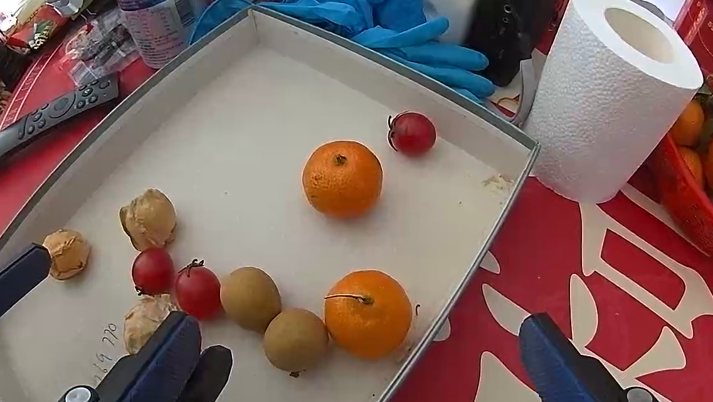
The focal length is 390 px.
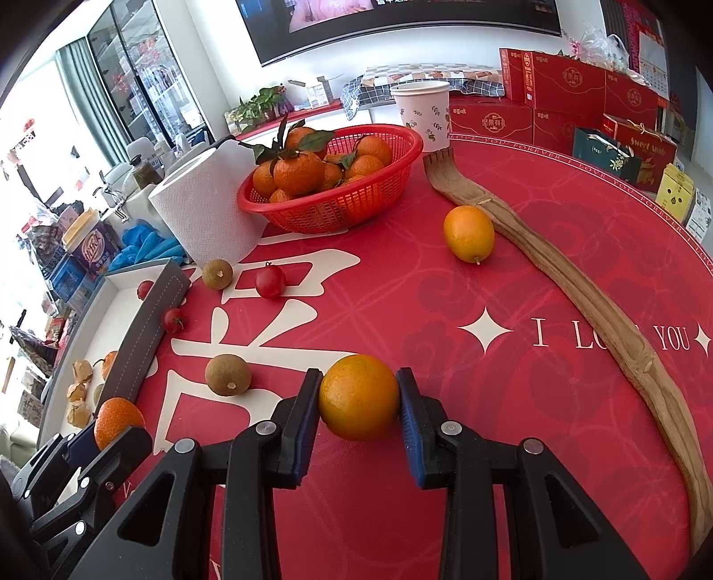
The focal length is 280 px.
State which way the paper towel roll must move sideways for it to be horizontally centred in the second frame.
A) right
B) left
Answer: A)
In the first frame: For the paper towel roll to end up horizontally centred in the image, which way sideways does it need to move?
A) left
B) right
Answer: A)
